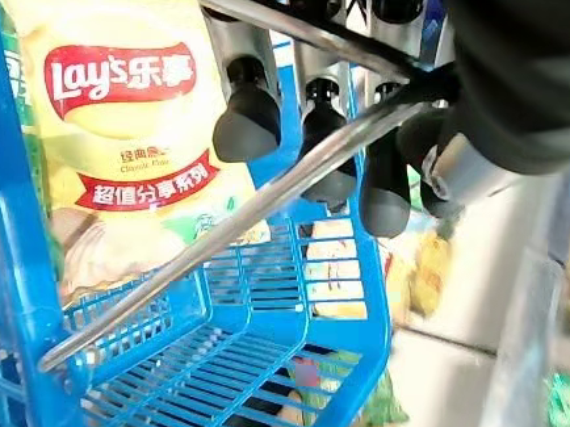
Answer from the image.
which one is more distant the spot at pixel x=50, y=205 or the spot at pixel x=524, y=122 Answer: the spot at pixel x=50, y=205
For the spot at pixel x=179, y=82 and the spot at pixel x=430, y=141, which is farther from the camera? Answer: the spot at pixel x=179, y=82
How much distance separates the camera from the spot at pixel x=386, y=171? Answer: about 135 mm
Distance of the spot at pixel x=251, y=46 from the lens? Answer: about 121 mm
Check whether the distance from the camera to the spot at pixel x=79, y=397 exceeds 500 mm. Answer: no
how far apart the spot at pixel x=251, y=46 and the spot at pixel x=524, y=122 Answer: about 83 mm
